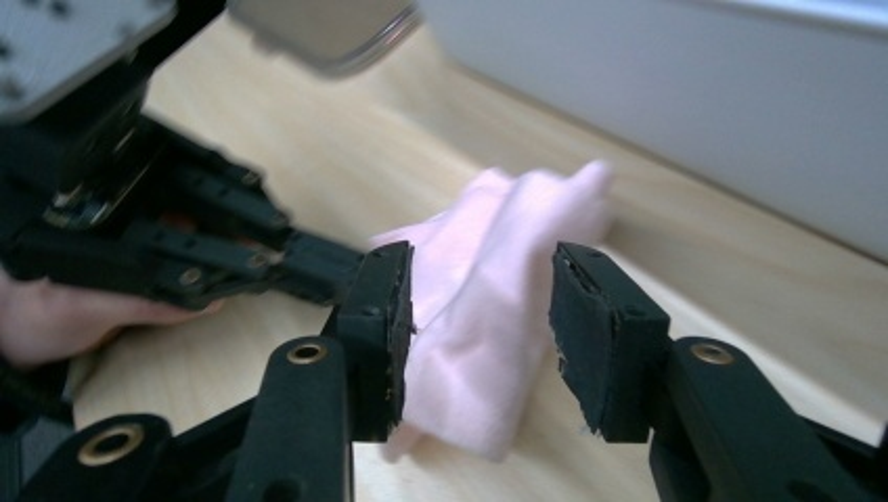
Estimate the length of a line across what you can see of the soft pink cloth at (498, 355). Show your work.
True span ≈ 11.0 cm
Edge pixels: (489, 171), (503, 457)
Span in the image = sqrt((503 - 489)^2 + (457 - 171)^2) = 286 px
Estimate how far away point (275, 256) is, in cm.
17.1
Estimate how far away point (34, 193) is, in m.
0.144
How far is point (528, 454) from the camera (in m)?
0.145
